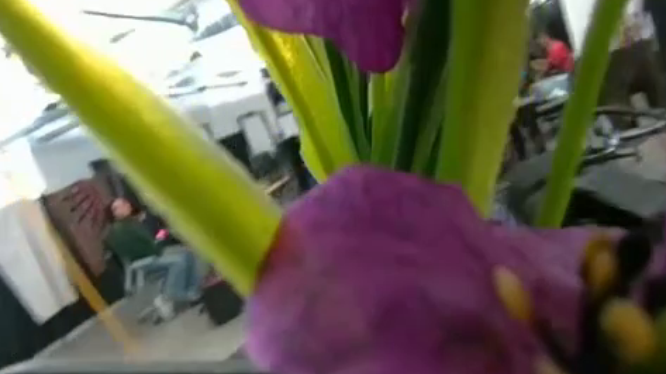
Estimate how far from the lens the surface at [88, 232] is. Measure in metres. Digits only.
5.01

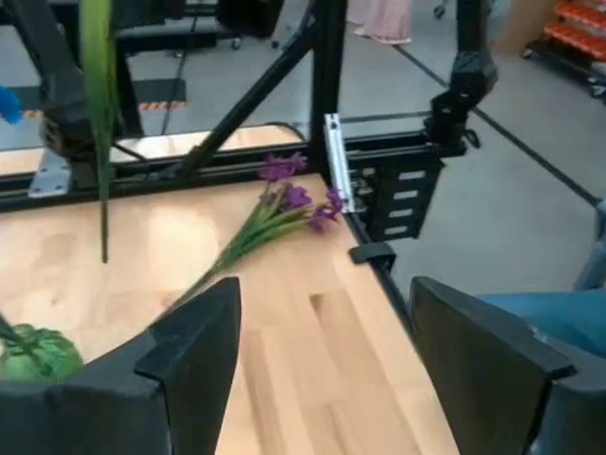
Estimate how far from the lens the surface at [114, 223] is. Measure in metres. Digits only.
0.57

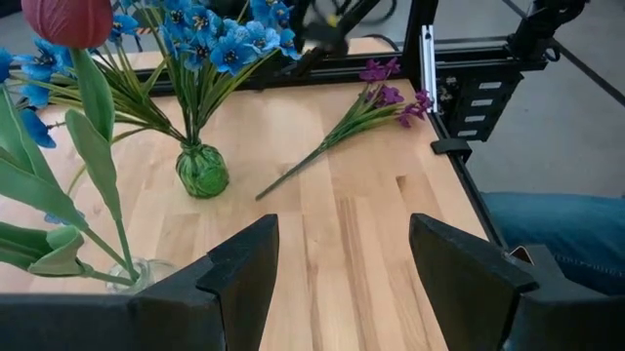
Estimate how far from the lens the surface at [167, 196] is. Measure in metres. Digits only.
0.45

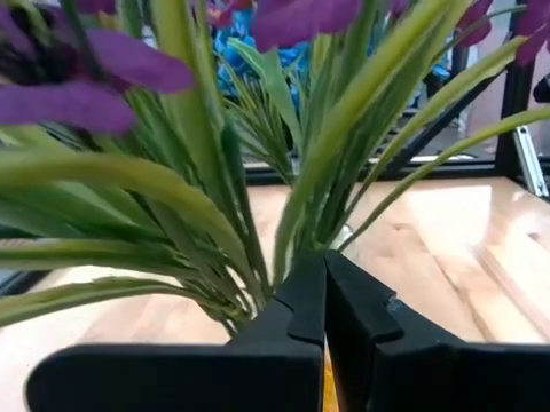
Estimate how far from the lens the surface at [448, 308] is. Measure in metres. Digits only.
0.35

